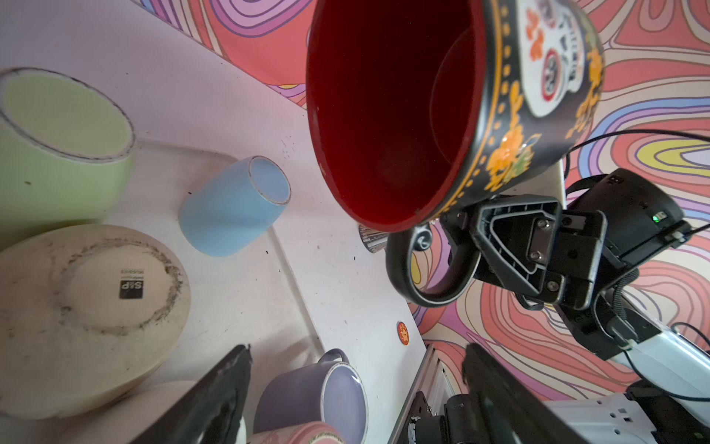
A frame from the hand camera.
In its own camera frame, must the tool tip rise or drop to point straight at the green mug? -> up
Is the target, the green mug, left or right of where the fingers are? -> left
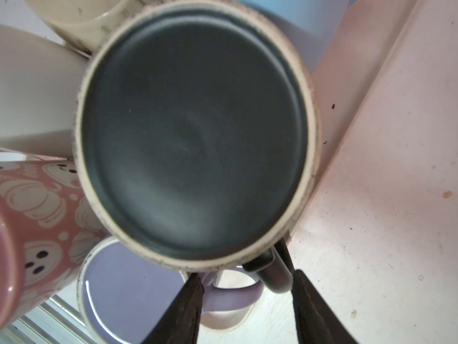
In its own camera frame, must the tool tip rise or drop to point straight at the mug near [41, 227]? -> up
Is the target, the mug near [41, 227], left or right of where the fingers are? -> left
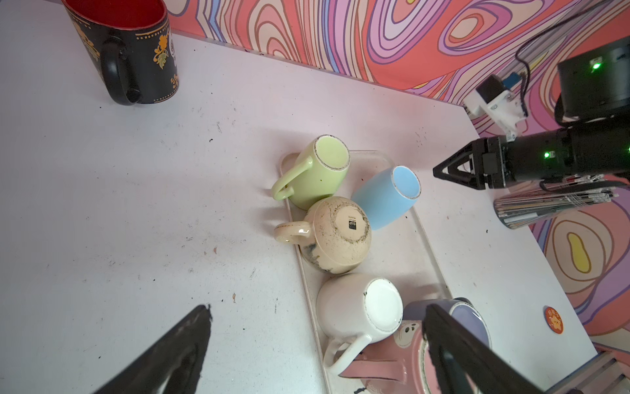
In its own camera frame, must the tool tip rise or drop to point straight at the red-lined black mug near [123, 29]? -> up
Is the target, the tray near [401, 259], left or right of where the fingers are? -> right
